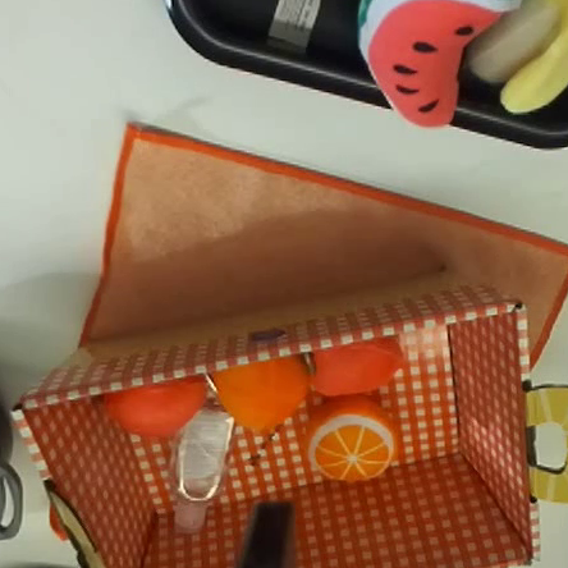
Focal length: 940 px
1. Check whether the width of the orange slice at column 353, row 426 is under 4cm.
No
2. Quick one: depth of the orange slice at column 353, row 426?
Approximately 56.0cm
